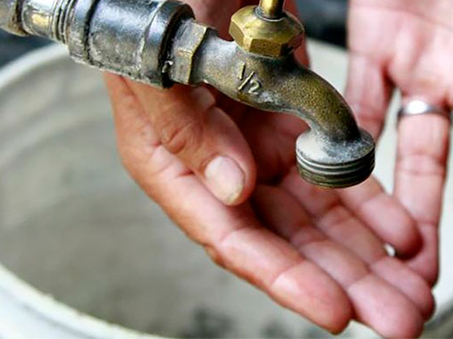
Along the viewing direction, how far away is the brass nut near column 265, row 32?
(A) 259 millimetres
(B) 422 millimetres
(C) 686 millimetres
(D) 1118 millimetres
(B)
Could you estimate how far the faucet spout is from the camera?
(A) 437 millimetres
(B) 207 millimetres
(A)
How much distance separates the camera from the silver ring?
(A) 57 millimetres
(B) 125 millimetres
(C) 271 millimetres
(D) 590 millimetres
(D)
